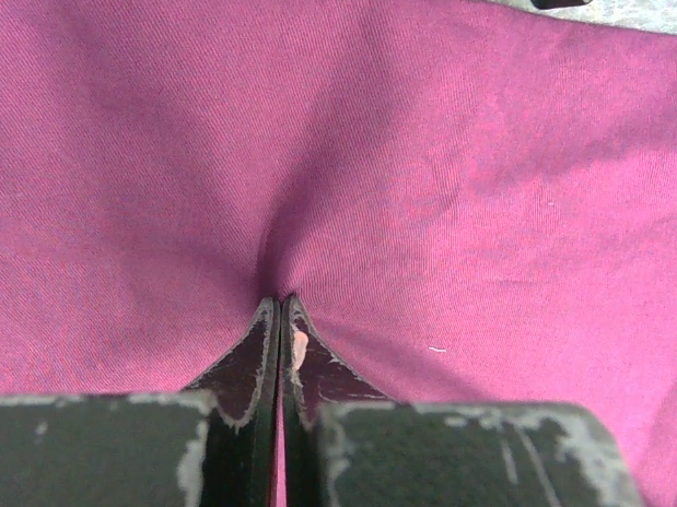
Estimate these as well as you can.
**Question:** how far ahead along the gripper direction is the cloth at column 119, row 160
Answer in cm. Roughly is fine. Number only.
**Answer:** 2

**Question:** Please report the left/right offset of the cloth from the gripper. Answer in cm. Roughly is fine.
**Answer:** 4 to the left

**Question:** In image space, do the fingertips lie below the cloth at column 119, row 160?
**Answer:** yes

